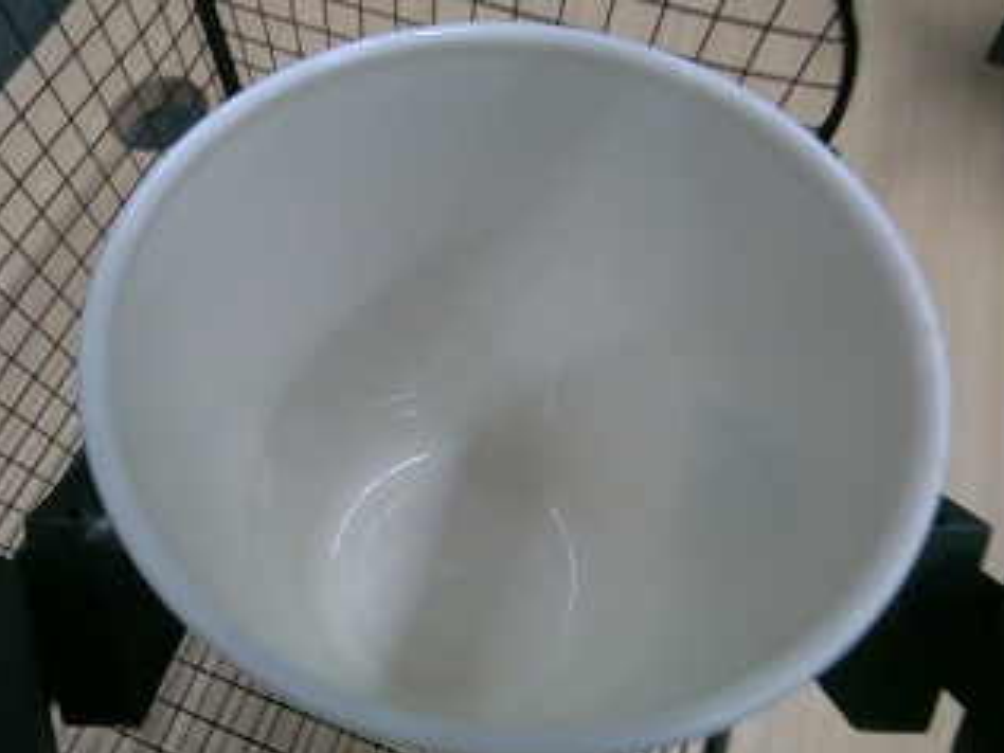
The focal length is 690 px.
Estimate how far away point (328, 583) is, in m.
0.12
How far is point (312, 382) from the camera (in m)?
0.10
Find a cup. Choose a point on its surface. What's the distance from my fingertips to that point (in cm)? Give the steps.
Where the fingertips would meet: at (462, 427), depth ≈ 11.4 cm
Cup: at (525, 366), depth ≈ 10.9 cm
Ahead = object depth - fingertip depth = 10.9 - 11.4 = -0.5 cm
Right of the fingertips ≈ 1.0 cm
Down from the fingertips ≈ -1.0 cm
Total distance = √(ahead² + right² + down²) = √((-0.5)² + 1.0² + (-1.0)²) = 1.5 cm
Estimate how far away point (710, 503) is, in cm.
8.5
